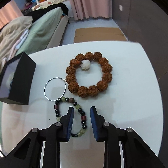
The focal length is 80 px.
1. Compute the depth difference, the spot at x=47, y=57 minus the spot at x=112, y=65. Measure in m. No need to be exact.
0.04 meters
2. Camera-to-spot at x=43, y=133 range (m)? No need to be exact.
0.06 meters
3. Say the depth of the white table located at x=132, y=103. Measure in m. No need to be exact.
0.12 meters
4. Please tell me the depth of the spot at x=119, y=82 as seen from the camera. Measure in m. No need to be exact.
0.14 meters
5. Looking at this photo, what's the depth of the spot at x=42, y=97 (m)? No need to be exact.
0.15 meters
6. Is it the case that the spot at x=35, y=57 is closer to the camera than the spot at x=74, y=131?
no
